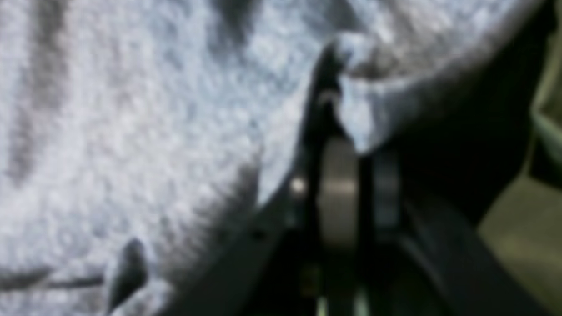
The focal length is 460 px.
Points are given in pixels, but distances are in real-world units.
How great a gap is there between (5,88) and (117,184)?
8.5 cm

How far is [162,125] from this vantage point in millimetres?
156

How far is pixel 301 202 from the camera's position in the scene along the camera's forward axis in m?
0.09

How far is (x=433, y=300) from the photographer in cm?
6.9

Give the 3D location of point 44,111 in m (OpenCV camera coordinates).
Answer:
(-0.087, -0.017, 0.190)

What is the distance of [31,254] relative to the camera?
0.16 metres

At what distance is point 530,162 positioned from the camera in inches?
4.06

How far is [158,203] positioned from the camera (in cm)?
14.3

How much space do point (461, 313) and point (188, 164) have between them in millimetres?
100

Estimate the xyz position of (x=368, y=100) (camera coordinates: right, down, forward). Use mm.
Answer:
(20, -13, 101)

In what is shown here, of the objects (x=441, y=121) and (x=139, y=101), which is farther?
(x=139, y=101)

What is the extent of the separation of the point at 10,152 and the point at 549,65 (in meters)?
0.19

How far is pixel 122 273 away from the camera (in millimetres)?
141

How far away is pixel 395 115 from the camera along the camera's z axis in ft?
0.33

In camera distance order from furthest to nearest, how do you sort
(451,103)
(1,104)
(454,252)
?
(1,104), (451,103), (454,252)

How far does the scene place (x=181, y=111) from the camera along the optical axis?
0.507ft

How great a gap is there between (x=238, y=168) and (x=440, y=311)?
80mm

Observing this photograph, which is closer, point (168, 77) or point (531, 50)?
point (531, 50)

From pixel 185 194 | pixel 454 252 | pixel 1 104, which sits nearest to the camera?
pixel 454 252

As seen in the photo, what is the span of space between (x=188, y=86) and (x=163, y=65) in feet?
0.06

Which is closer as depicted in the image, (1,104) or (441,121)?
(441,121)

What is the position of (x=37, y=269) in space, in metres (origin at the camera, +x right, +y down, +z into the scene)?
(-0.077, 0.036, 0.158)

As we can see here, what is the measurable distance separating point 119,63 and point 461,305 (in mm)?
155
